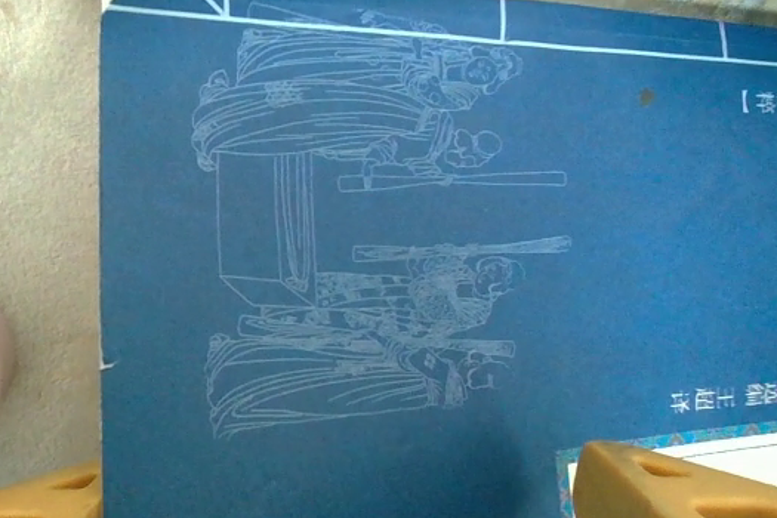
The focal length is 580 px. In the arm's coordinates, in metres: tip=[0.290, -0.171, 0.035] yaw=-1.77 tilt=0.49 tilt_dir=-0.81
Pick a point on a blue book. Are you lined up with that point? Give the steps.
Blue book: at (407, 280)
Going straight down, the gripper lands at: (363, 471)
Error right in the image ≈ 0.008 m
Error up in the image ≈ 0.031 m
Image right, in the arm's axes = (cos(yaw), sin(yaw)) = (cos(-1.77), sin(-1.77)) = (-0.198, -0.980)
Image up, in the arm's axes = (-sin(yaw), cos(yaw)) = (0.980, -0.198)
Move = error right × image right + error up × image up = 0.008 × (-0.198, -0.980) + 0.031 × (0.980, -0.198) = (0.029, -0.014) m
New position = tip + move = (0.290, -0.171) + (0.029, -0.014) = (0.319, -0.185) m
Distance to move = √(0.029² + (-0.014)²) = 0.032 m
Lined up (within 0.02 m)? 0.032 ≥ 0.02, so no
